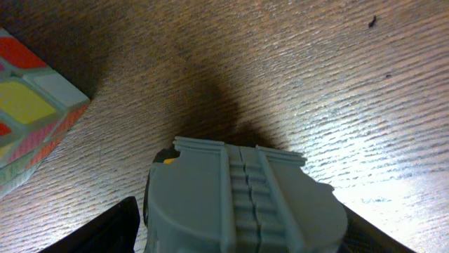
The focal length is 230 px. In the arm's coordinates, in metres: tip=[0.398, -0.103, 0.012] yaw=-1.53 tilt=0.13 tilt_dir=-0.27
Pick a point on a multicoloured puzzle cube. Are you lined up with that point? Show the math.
Multicoloured puzzle cube: pixel (44, 104)
Where the gripper would land: (220, 182)
Offset right in the image ≈ -0.059 m
Offset up in the image ≈ 0.046 m
Image right, in the arm's axes = (cos(yaw), sin(yaw)) = (cos(-1.53), sin(-1.53)) = (0.041, -0.999)
Image up, in the arm's axes = (-sin(yaw), cos(yaw)) = (0.999, 0.041)
Move = offset right * image right + offset up * image up = -0.059 * (0.041, -0.999) + 0.046 * (0.999, 0.041) = (0.044, 0.061) m
New position = tip + move = (0.398, -0.103) + (0.044, 0.061) = (0.442, -0.042) m
Length of the move = sqrt(0.044^2 + 0.061^2) = 0.075 m
Lined up (within 0.02 m)? 0.075 >= 0.02, so no
